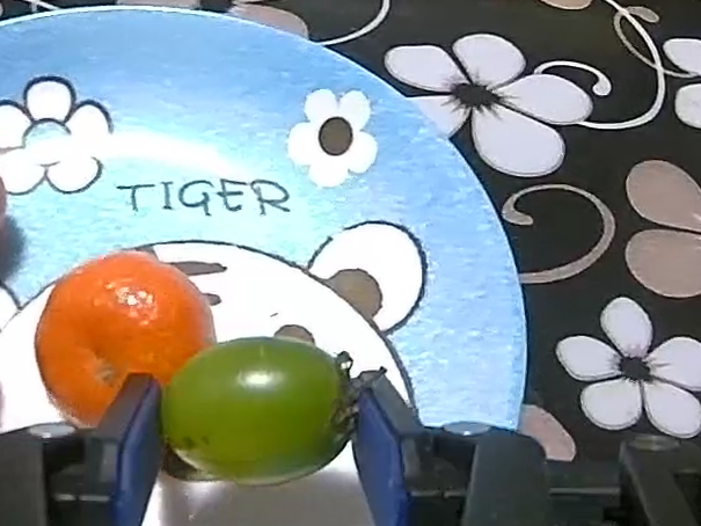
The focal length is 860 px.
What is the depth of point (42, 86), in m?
0.256
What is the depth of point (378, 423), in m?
0.120
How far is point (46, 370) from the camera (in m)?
0.182
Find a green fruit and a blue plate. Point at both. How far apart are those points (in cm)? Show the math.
Green fruit: at (252, 410), depth ≈ 13.2 cm
Blue plate: at (271, 169), depth ≈ 24.5 cm
Gap across the image ≈ 4.0 cm
Depth gap = 24.5 - 13.2 = 11.3 cm
Total distance = √(gap across the image² + depth gap²) = √(4.0² + 11.3²) = 12.0 cm
